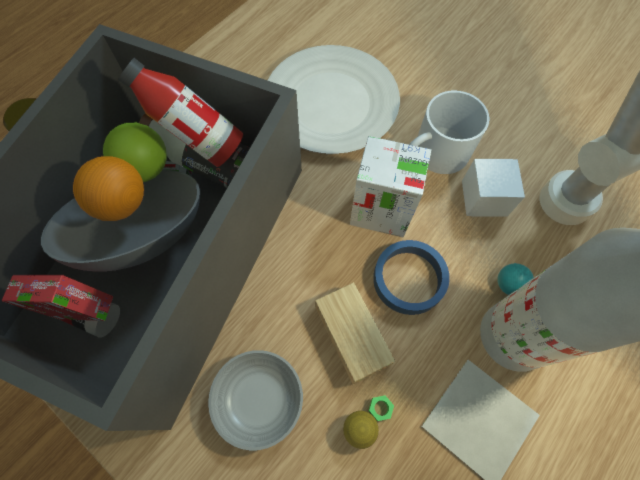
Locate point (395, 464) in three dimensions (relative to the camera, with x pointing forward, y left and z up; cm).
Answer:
(50.2, -8.6, -25.5)

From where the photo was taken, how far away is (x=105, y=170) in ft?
1.562

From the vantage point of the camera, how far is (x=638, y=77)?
440 mm

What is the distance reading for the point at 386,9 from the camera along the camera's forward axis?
2.562ft

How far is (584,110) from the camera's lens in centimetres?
69.6

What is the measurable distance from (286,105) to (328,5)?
0.404 meters

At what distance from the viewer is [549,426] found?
0.518 m

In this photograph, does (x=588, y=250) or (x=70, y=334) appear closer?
(x=588, y=250)

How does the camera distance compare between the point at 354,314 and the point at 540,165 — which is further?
the point at 540,165

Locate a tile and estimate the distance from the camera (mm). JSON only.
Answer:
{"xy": [480, 422], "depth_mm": 514}

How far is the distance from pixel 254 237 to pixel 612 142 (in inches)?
16.72

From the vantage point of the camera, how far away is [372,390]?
20.97 inches

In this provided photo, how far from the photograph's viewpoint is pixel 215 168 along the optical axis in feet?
1.883

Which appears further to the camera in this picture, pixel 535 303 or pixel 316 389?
pixel 316 389

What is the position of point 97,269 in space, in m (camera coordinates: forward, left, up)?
(0.468, 0.235, -0.031)

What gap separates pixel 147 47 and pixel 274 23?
315 millimetres

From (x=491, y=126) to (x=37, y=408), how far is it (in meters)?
1.371

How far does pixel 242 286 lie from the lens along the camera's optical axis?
22.78 inches
